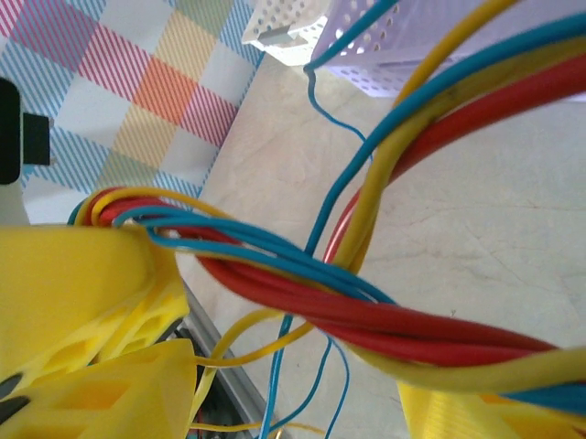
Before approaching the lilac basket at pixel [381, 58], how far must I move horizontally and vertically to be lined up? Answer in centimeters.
6.7 cm to the right and 6.3 cm up to line up with the lilac basket at pixel [381, 58].

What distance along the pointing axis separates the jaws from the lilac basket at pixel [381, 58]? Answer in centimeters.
22.7 cm or so.

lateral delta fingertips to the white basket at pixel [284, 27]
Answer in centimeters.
0.9 cm to the left, more or less.

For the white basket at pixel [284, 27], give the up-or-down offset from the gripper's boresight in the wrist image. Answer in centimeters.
Just 9.0 cm up.

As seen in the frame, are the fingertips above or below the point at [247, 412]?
The fingertips appear above the point at [247, 412] in the frame.

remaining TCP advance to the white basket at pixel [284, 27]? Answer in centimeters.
The white basket at pixel [284, 27] is 40.8 cm ahead.

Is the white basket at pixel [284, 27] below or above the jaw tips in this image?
In the image, the white basket at pixel [284, 27] is above the jaw tips.

